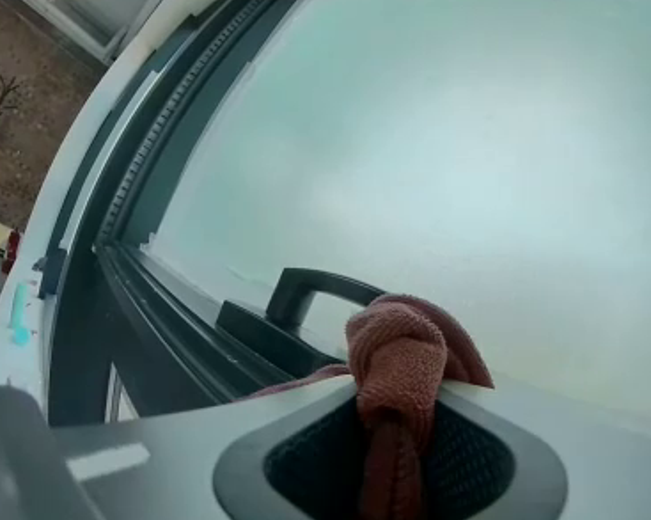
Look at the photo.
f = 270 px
How much farther from the camera is the point at (203, 213) than the point at (602, 167)? Use a full sentence. -> Behind the point at (602, 167), at a greater camera distance, sits the point at (203, 213), by 25.7 centimeters.
Roughly how far is the point at (525, 387) from the point at (412, 20) in the actual scene? Reply in plain English. -> Straight-line distance, the point at (525, 387) to the point at (412, 20): 41.0 centimeters.
How far is the point at (584, 43) from me, looking through this camera? Use a full sentence. -> Looking through the camera, the point at (584, 43) is about 12.6 centimeters away.
Say the depth of the point at (525, 387). Use a full sentence. -> From where the picture was taken, the point at (525, 387) is about 11.2 centimeters away.
For the point at (447, 48) and the point at (412, 20), which is farther from the camera? Use a full sentence. -> In terms of distance to the camera, between the point at (447, 48) and the point at (412, 20) the larger belongs to the point at (412, 20).
Range to the point at (215, 274)? Use a full sentence. -> The depth of the point at (215, 274) is 30.3 centimeters.
Distance between the point at (203, 213) and the point at (447, 48) please
Use a full sentence. -> As the crow flies, the point at (203, 213) to the point at (447, 48) is 36.0 centimeters.
